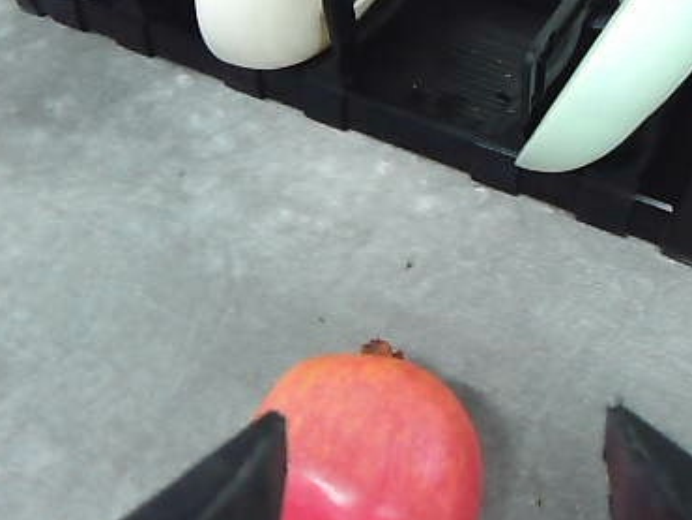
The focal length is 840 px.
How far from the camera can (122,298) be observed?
1.227 ft

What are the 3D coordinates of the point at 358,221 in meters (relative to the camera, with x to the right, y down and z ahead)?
(0.005, -0.017, 0.376)

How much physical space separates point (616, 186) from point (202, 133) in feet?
0.67

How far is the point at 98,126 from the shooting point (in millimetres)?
438

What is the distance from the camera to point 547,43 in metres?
0.32

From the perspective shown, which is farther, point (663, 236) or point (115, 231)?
point (115, 231)

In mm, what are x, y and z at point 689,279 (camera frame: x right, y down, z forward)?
(138, 8, 330)

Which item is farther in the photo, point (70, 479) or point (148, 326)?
point (148, 326)

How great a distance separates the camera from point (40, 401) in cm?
35.2

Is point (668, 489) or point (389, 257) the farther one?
point (389, 257)

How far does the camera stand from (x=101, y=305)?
1.224ft

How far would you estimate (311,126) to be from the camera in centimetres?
41.4

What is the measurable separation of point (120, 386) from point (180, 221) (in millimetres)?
81

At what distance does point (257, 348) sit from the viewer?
34.7cm

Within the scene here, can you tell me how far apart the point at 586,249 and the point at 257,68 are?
0.538 feet

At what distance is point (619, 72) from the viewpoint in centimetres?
23.8

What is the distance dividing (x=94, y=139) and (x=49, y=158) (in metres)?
0.02
